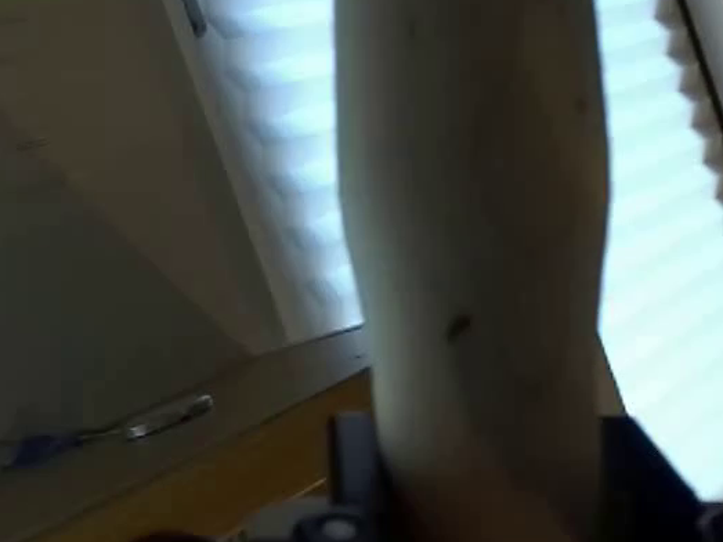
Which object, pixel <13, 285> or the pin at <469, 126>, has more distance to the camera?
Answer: pixel <13, 285>
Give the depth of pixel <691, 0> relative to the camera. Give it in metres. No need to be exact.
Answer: 1.66
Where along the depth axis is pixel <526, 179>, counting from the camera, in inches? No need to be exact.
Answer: 5
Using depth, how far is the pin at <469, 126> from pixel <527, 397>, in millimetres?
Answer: 36
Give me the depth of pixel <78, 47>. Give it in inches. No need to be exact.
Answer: 31
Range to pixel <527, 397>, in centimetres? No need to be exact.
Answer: 13
